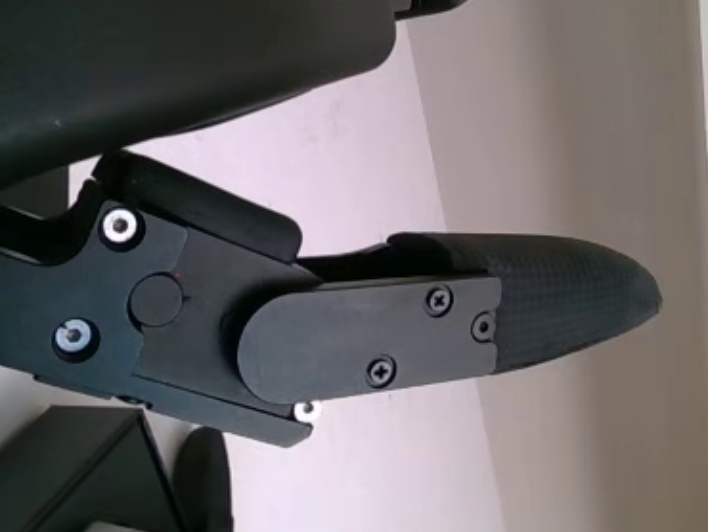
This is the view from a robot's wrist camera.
Input: For this image, is the point at x=502, y=439 less than 100 cm away from the camera? True or false?
Output: true
Input: How far from the point at x=575, y=201 is the point at x=104, y=446? (Unit: centimetres)
Output: around 40.7 cm
Input: How far into the scene is the point at x=682, y=316, counting from the camera? (Unit: centimetres)
Output: around 53.8 cm
Input: Is the point at x=691, y=465 further back in the scene than the point at x=104, y=446? True or false?
Output: true
